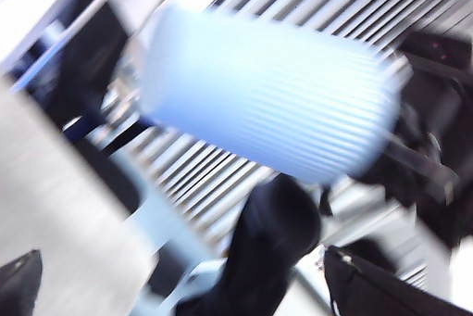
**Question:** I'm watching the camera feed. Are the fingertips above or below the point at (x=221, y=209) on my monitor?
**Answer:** below

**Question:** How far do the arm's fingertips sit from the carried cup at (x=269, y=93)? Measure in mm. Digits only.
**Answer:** 108

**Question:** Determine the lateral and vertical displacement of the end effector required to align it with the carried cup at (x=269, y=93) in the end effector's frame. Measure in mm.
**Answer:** 42 right and 38 up

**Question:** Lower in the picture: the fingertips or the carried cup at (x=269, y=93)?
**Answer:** the fingertips

